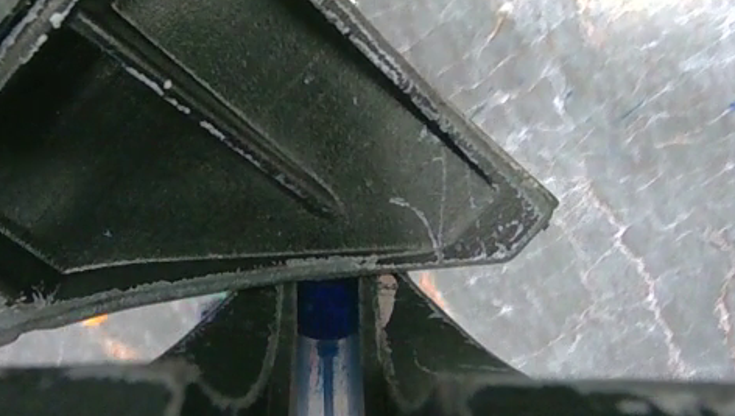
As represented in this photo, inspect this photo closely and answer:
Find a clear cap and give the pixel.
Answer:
[334, 413]

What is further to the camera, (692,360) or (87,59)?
(692,360)

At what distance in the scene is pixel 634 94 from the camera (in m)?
0.257

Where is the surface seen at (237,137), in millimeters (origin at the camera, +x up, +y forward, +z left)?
(10, 94, 18)

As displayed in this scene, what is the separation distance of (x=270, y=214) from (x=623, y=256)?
0.739 ft

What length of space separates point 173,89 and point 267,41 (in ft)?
0.047

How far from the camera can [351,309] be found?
104 mm

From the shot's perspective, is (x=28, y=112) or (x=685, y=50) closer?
(x=28, y=112)

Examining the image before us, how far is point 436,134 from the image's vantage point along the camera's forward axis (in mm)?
106

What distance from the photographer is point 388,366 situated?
7.5cm

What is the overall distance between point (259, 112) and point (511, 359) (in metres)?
0.256

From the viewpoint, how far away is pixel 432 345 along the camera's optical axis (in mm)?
83

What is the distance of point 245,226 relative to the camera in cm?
10.2

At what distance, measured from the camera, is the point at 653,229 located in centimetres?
28.3

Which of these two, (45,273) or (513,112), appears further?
(513,112)

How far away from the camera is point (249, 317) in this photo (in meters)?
0.092

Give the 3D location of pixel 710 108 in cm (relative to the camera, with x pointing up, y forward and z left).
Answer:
(3.8, 25.6, -13.0)

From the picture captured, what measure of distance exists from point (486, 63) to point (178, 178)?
18.6 cm
